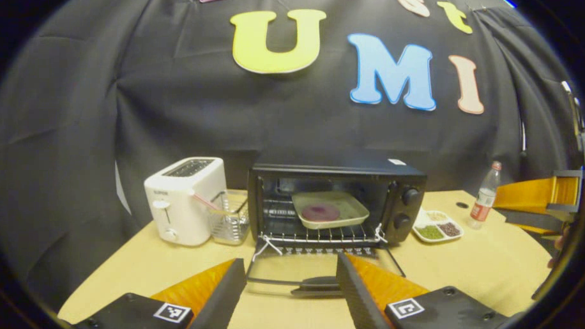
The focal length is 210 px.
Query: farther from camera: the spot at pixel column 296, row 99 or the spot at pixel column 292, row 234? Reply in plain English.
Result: the spot at pixel column 296, row 99
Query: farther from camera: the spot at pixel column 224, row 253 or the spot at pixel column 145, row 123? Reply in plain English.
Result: the spot at pixel column 145, row 123
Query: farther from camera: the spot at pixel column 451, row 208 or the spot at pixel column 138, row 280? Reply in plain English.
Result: the spot at pixel column 451, row 208
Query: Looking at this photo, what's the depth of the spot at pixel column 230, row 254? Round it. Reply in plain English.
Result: Looks like 0.39 meters.
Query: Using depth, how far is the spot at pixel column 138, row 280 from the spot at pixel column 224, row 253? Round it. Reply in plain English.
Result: Approximately 0.21 meters.
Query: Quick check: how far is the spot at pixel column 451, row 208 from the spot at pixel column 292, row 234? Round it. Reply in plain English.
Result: Looks like 0.59 meters.
